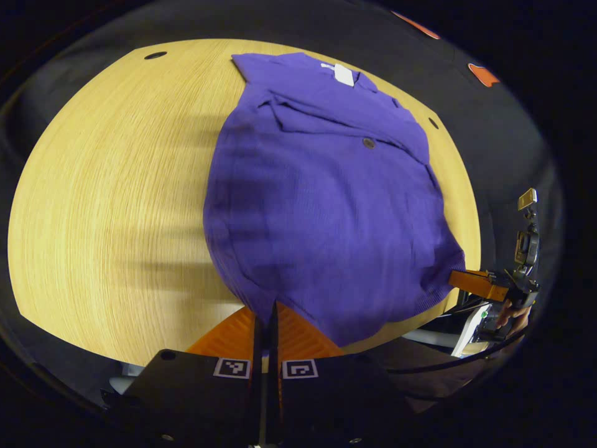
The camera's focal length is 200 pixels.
What's the z-distance of pixel column 326, row 178 from the camera?
Answer:
approx. 9.2 in
What's the z-distance of pixel column 228, row 235 from the camera?
Answer:
approx. 7.0 in
What's the z-distance of pixel column 143, row 356 from the camera?
Answer:
approx. 4.7 in
What's the z-distance of pixel column 324, row 298 from the camera?
Answer:
approx. 7.9 in
